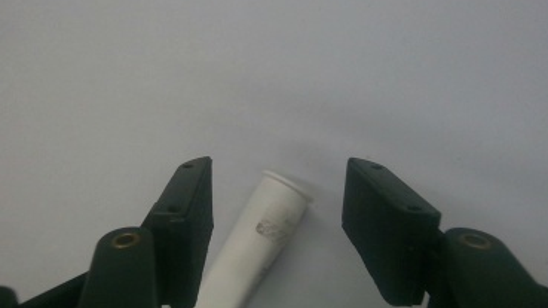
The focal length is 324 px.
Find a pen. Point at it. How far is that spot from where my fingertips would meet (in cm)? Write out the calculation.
Where the fingertips would meet: pixel (268, 180), depth ≈ 11.2 cm
Pen: pixel (248, 258), depth ≈ 13.2 cm
Forward = object depth - fingertip depth = 13.2 - 11.2 = 2.0 cm
Right of the fingertips ≈ -0.7 cm
Down from the fingertips ≈ 3.3 cm
Total distance = √(forward² + right² + down²) = √(2.0² + (-0.7)² + 3.3²) = 3.9 cm
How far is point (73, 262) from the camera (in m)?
0.169
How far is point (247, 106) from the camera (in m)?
0.181
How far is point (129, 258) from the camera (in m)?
0.062
